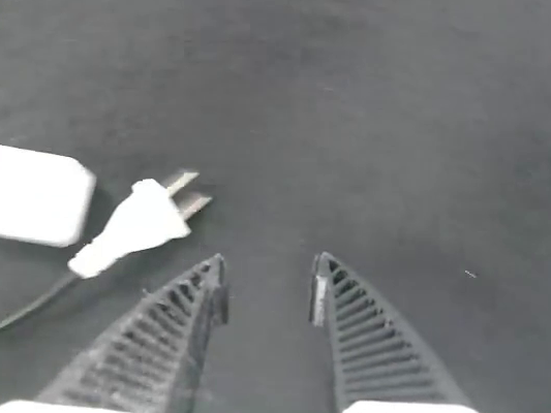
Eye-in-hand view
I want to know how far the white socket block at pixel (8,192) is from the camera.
16.0 cm.
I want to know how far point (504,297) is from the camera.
17.6 cm.
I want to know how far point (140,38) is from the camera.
19.7 cm.
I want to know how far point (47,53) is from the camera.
19.3 cm.
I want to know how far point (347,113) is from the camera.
19.3 cm.
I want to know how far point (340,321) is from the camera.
10.4 cm.
